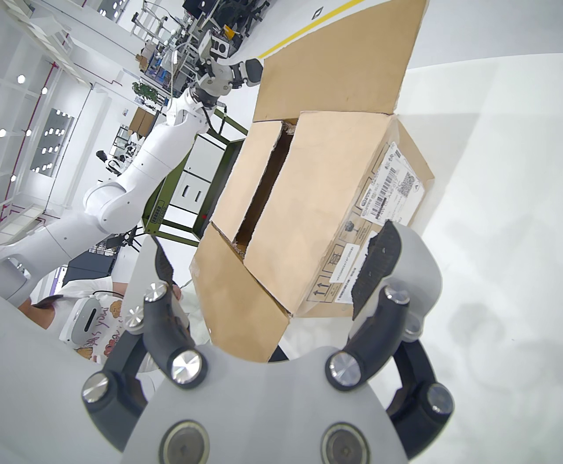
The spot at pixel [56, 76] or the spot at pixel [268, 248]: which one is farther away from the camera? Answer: the spot at pixel [56, 76]
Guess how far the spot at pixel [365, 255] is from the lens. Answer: 26.3cm
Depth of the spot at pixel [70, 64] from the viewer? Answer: 474.9cm
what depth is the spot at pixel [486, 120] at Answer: 25.5cm
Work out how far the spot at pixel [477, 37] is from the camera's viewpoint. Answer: 82.1cm
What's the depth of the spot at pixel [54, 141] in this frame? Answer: 497.0cm
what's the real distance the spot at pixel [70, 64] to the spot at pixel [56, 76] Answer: 51.2cm
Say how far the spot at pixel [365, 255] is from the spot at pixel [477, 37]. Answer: 134.7cm
